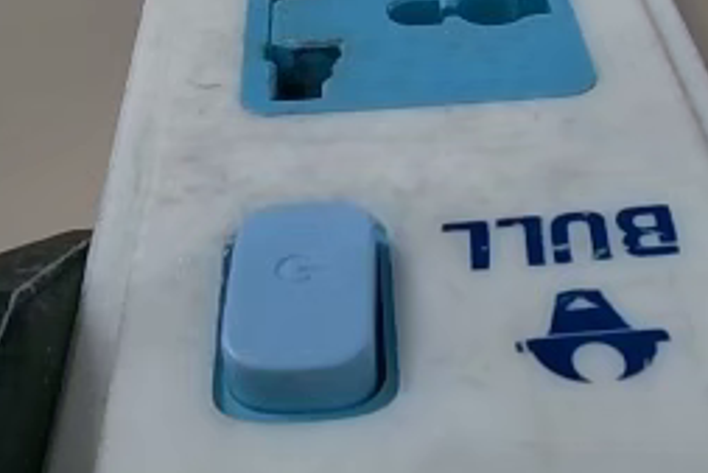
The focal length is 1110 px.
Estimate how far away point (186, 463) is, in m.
0.07
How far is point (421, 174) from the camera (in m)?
0.09
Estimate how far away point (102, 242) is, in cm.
8.3
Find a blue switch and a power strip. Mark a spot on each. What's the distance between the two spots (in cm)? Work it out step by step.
Blue switch: pixel (303, 323), depth ≈ 7.0 cm
Power strip: pixel (463, 421), depth ≈ 6.8 cm
Offset in the image plane ≈ 1.1 cm
Depth offset = 7.0 - 6.8 = 0.2 cm
Distance = sqrt(offset in the image plane^2 + depth offset^2) = sqrt(1.1^2 + 0.2^2) = 1.1 cm
